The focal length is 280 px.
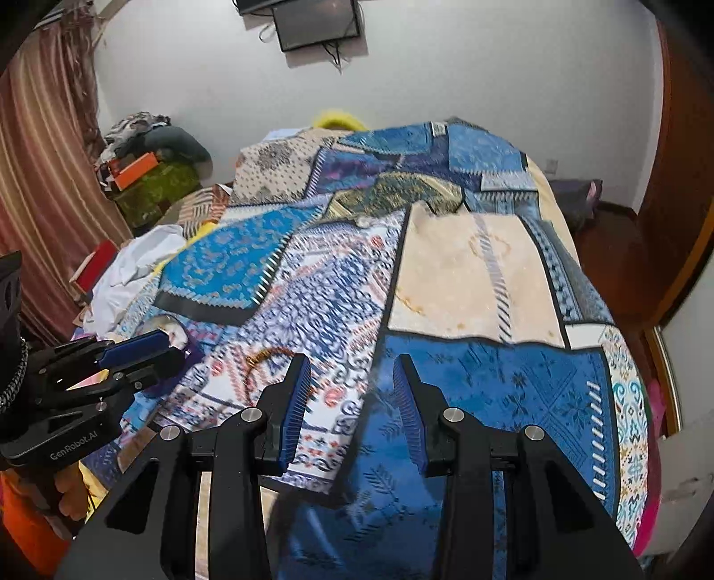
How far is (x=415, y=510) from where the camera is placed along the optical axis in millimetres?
108

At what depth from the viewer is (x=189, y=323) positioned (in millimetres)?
321

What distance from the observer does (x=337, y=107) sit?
4.005ft

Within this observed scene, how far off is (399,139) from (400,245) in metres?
0.577

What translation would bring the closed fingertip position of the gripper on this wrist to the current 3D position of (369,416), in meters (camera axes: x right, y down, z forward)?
(0.013, 0.042, 0.039)

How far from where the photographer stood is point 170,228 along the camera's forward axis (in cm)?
92.5

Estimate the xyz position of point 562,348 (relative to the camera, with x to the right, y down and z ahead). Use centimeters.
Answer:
(18.6, 4.6, 18.2)

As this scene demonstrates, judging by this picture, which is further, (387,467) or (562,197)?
(562,197)

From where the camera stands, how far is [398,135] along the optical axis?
0.710 metres

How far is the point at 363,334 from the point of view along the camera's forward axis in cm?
21.5

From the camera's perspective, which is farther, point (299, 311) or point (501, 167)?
point (501, 167)

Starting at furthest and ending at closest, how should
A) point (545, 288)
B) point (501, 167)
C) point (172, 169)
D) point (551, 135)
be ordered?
point (172, 169), point (551, 135), point (501, 167), point (545, 288)

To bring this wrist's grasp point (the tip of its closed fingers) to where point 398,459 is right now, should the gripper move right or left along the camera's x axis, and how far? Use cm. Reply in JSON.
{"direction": "right", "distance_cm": 2.8}

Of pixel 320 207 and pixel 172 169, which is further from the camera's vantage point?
pixel 172 169

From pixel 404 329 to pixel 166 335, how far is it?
183 millimetres

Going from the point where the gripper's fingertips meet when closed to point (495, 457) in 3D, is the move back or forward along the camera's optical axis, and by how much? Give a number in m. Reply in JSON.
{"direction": "back", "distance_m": 0.069}

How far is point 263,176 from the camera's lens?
62.3cm

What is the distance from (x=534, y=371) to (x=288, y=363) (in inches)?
7.61

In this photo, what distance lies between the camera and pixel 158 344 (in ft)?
0.522

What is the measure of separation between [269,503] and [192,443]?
0.285ft

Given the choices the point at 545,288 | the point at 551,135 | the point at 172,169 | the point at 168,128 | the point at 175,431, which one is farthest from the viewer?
the point at 172,169

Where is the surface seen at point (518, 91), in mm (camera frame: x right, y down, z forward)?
(878, -1049, 914)

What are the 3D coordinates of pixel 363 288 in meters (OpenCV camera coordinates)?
(0.015, -0.006, 0.253)

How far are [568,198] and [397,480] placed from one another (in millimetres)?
1594

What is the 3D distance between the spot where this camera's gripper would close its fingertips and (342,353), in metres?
0.077

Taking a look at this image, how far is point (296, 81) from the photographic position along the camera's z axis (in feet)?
3.674

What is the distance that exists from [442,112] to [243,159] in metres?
1.081
